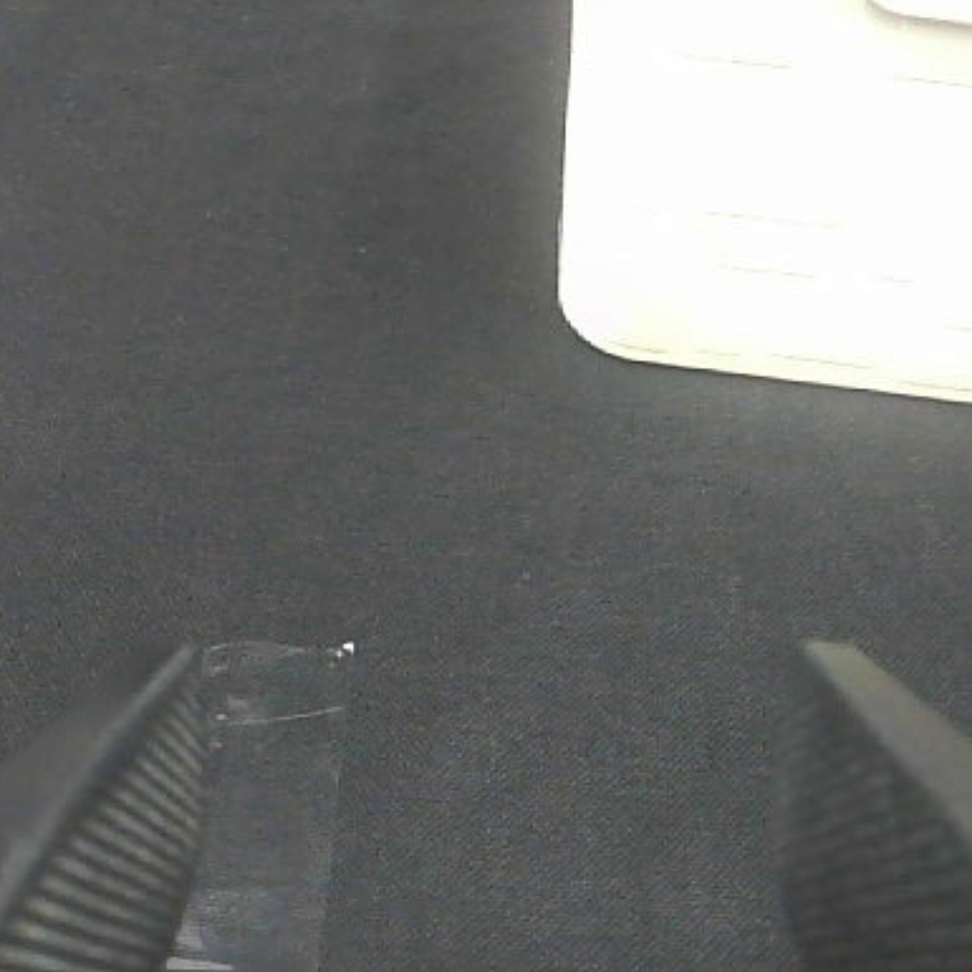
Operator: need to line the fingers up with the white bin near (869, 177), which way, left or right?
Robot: Right
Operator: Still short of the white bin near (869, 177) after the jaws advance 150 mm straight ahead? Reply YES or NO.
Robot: YES
